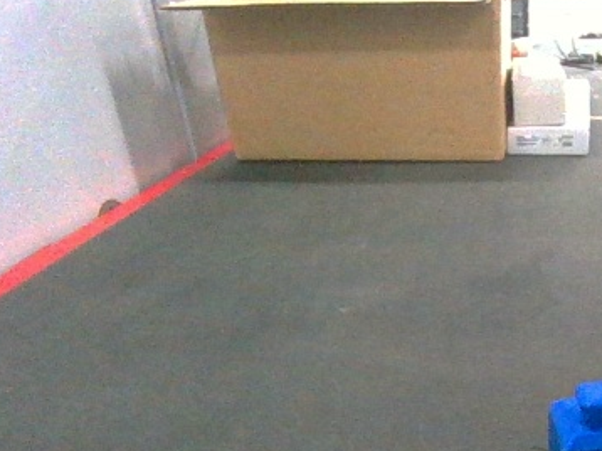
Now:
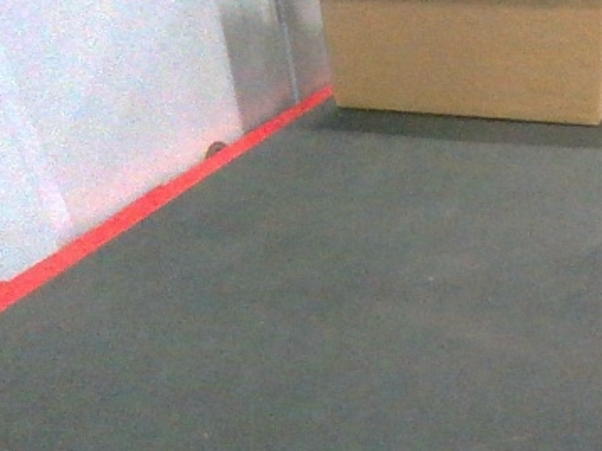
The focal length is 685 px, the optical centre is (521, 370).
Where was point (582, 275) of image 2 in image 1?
[497, 294]
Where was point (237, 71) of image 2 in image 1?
[128, 128]
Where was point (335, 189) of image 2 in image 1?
[239, 235]
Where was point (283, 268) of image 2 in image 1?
[187, 313]
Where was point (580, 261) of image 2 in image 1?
[494, 282]
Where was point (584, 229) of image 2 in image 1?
[495, 253]
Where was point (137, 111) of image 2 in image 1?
[18, 170]
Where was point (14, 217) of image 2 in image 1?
out of view
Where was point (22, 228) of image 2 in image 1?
out of view
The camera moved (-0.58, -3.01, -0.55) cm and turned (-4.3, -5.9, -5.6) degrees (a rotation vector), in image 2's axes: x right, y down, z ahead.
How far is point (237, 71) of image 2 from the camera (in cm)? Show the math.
In image 1: (128, 128)
Lens distortion: small
Without the rotation = (128, 128) rotated by (4.3, 5.9, 5.6) degrees = (233, 49)
Shift in y = 49 − 71 = -22 px
Pixels from centre = 49 − 370 = -321 px
Depth = (focal length × move down − pixels from centre × move ahead) / shift = (685 × (-3.01) − (-321) × (-0.55)) / (-22) = (-2061.85 − 176.55) / (-22) = -2238.4 / (-22) = 101.7 cm
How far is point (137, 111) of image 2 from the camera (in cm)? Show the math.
In image 1: (18, 170)
Lens distortion: small
Without the rotation = (18, 170) rotated by (4.3, 5.9, 5.6) degrees = (131, 85)
Shift in y = 85 − 111 = -26 px
Pixels from centre = 85 − 370 = -285 px
Depth = (focal length × move down − pixels from centre × move ahead) / shift = (685 × (-3.01) − (-285) × (-0.55)) / (-26) = (-2061.85 − 156.75) / (-26) = -2218.6 / (-26) = 85.3 cm
